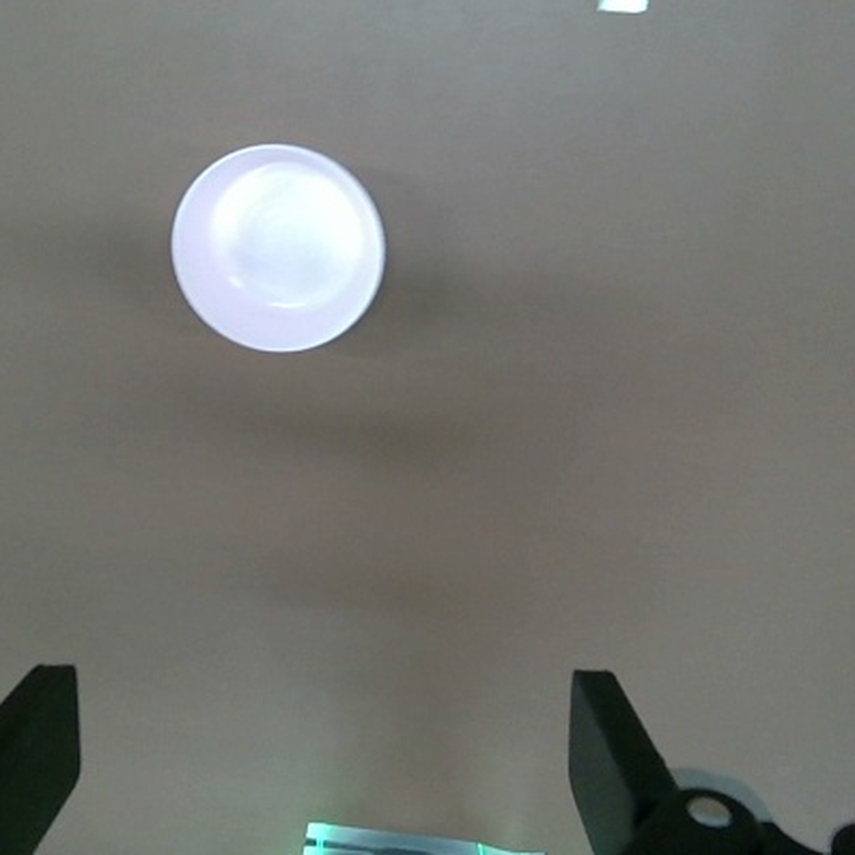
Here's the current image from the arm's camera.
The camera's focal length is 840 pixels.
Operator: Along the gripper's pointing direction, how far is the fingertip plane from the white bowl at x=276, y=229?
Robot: 0.362 metres.
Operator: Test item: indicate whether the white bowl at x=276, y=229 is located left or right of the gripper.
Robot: Left.
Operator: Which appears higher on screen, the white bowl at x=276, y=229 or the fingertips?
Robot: The white bowl at x=276, y=229.
